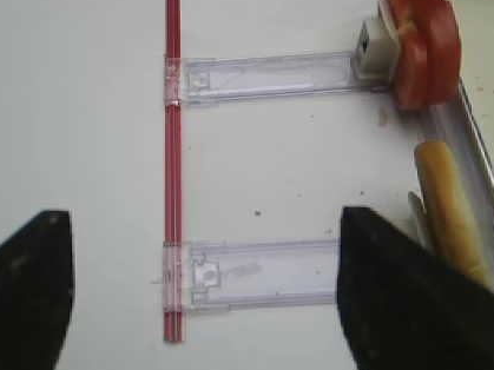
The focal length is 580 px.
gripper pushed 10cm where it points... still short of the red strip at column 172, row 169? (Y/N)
Y.
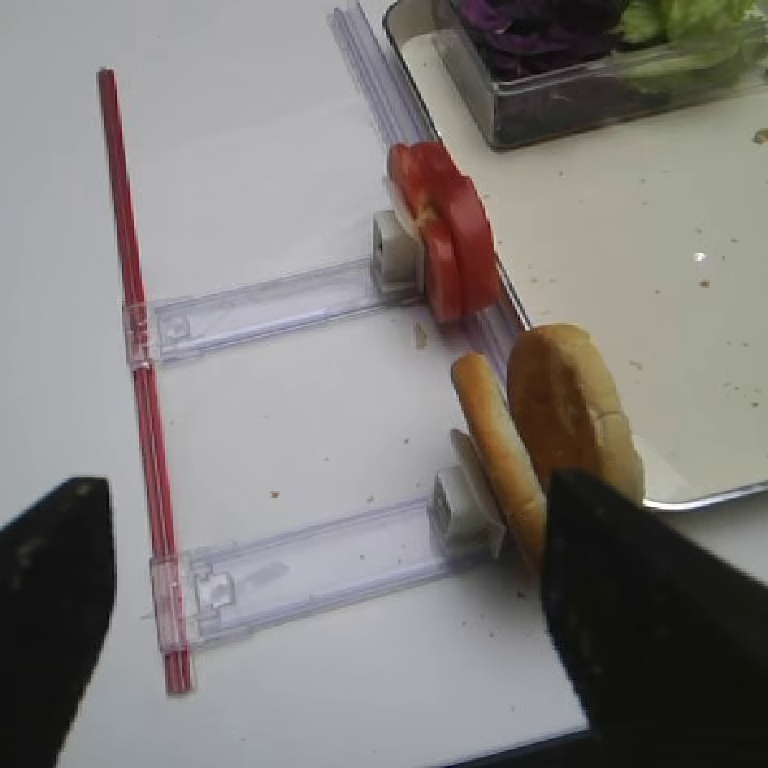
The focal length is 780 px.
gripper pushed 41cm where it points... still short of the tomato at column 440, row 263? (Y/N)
N.
